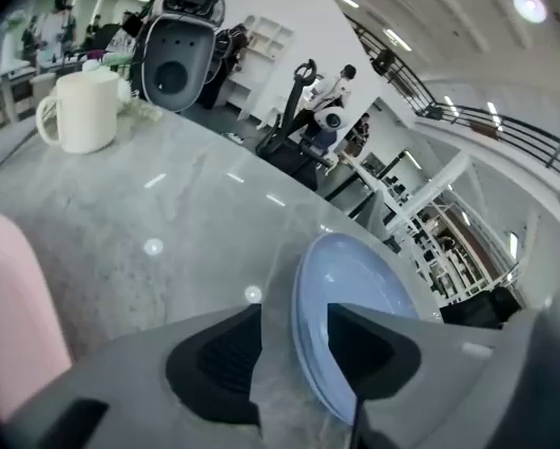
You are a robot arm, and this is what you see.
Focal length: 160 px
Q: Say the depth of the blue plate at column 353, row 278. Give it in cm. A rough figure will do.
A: 19 centimeters.
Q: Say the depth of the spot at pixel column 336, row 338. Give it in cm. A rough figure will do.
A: 8 centimeters.
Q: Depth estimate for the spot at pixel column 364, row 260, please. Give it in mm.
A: 226 millimeters.
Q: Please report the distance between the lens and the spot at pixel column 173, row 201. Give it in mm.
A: 166 millimeters.
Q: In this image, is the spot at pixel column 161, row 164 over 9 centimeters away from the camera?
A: Yes.
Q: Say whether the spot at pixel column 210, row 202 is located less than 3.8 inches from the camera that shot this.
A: No.
